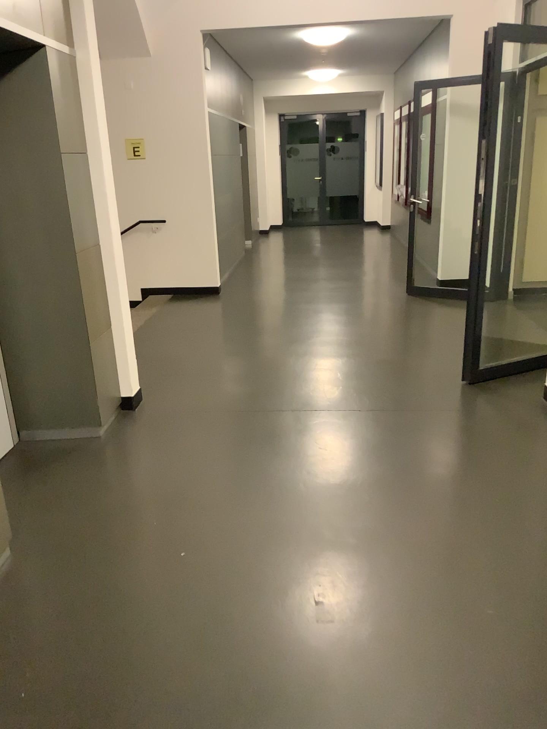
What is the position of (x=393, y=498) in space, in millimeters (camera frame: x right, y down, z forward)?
(559, 657, 2797)

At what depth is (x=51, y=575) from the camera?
237 centimetres

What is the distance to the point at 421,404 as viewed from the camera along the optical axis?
380cm

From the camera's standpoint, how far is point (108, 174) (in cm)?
357

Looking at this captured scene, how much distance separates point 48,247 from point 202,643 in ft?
7.12

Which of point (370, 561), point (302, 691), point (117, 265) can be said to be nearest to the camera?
point (302, 691)

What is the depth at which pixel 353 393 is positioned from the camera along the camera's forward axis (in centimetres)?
403

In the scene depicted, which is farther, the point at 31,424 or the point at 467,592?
the point at 31,424

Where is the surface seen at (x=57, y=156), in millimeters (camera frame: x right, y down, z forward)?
(-1087, -1009, 3049)

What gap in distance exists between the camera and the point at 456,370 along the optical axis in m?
4.34

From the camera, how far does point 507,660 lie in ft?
6.19

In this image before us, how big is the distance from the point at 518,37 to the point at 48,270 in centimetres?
318

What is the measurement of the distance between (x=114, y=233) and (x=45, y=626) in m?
2.32

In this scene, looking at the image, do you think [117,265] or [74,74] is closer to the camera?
[74,74]

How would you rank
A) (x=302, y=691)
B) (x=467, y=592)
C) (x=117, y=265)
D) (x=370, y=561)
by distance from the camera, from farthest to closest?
(x=117, y=265), (x=370, y=561), (x=467, y=592), (x=302, y=691)

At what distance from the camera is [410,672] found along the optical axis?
6.08 ft

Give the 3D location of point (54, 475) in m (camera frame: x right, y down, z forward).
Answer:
(-1.14, 0.62, 3.14)

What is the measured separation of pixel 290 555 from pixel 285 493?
0.48m

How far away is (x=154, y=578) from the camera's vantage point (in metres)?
2.34

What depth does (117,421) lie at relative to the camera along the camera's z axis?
3.75 metres

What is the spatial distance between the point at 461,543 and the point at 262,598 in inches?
33.6

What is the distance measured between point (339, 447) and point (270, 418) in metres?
0.55

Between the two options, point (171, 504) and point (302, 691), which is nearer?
point (302, 691)
